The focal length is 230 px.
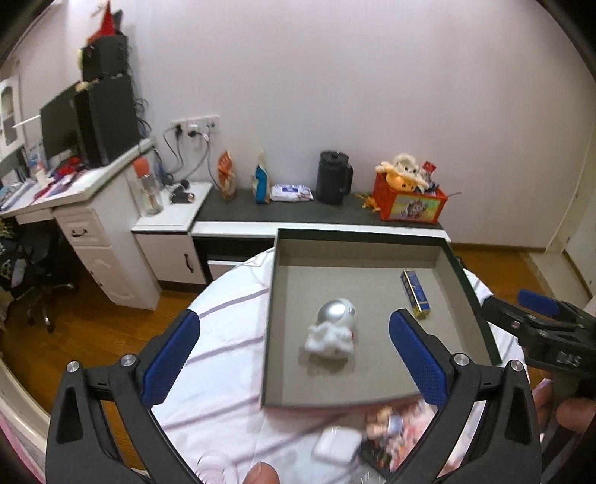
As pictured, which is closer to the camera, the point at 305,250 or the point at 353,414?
the point at 353,414

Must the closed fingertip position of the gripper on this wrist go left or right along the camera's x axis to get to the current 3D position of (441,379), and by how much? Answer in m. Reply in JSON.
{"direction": "right", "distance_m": 0.051}

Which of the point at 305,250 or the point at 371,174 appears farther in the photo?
the point at 371,174

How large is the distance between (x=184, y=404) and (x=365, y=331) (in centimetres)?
23.5

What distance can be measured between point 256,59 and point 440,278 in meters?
1.008

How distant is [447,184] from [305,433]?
1.404 meters

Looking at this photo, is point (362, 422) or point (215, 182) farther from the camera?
point (215, 182)

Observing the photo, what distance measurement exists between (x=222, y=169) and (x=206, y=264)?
43.9 centimetres

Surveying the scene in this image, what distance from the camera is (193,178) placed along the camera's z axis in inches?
43.00

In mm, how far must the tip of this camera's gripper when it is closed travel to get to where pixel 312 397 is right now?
150

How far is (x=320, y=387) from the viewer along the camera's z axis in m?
0.214

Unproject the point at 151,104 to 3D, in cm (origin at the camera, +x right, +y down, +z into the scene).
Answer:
(-68.6, -68.6, 80.7)

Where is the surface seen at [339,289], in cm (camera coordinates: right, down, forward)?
(6.7, 6.3, 31.7)

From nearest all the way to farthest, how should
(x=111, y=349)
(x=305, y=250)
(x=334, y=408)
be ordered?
(x=334, y=408) < (x=305, y=250) < (x=111, y=349)

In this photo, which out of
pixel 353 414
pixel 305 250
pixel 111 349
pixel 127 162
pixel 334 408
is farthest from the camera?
pixel 111 349

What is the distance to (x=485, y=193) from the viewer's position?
1110 mm

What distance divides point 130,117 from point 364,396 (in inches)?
48.22

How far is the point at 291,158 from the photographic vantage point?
1.044 m

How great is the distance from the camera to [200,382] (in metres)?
0.208

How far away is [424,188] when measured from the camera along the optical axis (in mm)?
933

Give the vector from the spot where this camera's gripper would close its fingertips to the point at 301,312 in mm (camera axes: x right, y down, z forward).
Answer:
(12, 53, 156)

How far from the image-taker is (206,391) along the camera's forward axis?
20.1 cm

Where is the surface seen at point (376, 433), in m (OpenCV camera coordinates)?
(0.082, 0.185, 0.156)

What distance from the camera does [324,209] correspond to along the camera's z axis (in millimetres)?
1025

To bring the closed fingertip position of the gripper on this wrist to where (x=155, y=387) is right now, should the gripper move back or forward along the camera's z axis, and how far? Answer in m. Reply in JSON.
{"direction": "back", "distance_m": 0.072}

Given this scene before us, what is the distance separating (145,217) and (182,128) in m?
0.457

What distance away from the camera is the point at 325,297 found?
1.002ft
